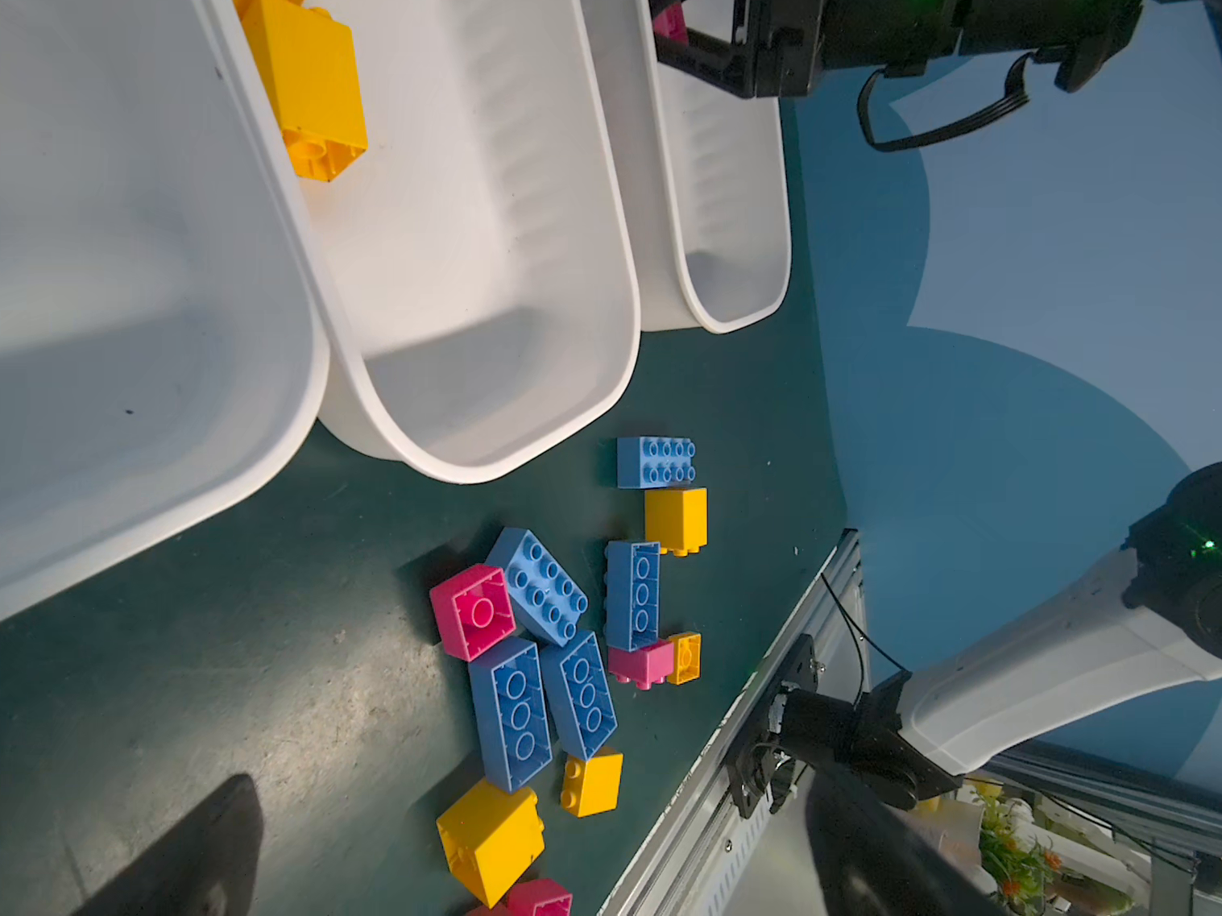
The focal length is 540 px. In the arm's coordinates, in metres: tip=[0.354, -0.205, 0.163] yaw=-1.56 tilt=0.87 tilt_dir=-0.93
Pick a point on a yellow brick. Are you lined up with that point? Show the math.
Yellow brick: at (490, 826)
Going straight down, the gripper lands at: (245, 625)
Error right in the image ≈ 0.101 m
Error up in the image ≈ -0.104 m
Image right, in the arm's axes = (cos(yaw), sin(yaw)) = (cos(-1.56), sin(-1.56)) = (0.011, -1.000)
Image up, in the arm's axes = (-sin(yaw), cos(yaw)) = (1.000, 0.011)
Move = error right × image right + error up × image up = 0.101 × (0.011, -1.000) + (-0.104) × (1.000, 0.011) = (-0.103, -0.102) m
New position = tip + move = (0.354, -0.205) + (-0.103, -0.102) = (0.251, -0.307) m
Length of the move = √((-0.103)² + (-0.102)²) = 0.145 m
Lined up (within 0.02 m)? 0.145 ≥ 0.02, so no
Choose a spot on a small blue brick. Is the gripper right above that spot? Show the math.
Small blue brick: at (571, 665)
Going straight down, the gripper lands at: (245, 625)
Error right in the image ≈ 0.163 m
Error up in the image ≈ -0.048 m
Image right, in the arm's axes = (cos(yaw), sin(yaw)) = (cos(-1.56), sin(-1.56)) = (0.011, -1.000)
Image up, in the arm's axes = (-sin(yaw), cos(yaw)) = (1.000, 0.011)
Move = error right × image right + error up × image up = 0.163 × (0.011, -1.000) + (-0.048) × (1.000, 0.011) = (-0.046, -0.164) m
New position = tip + move = (0.354, -0.205) + (-0.046, -0.164) = (0.308, -0.369) m
Length of the move = √((-0.046)² + (-0.164)²) = 0.170 m
Lined up (within 0.02 m)? 0.170 ≥ 0.02, so no
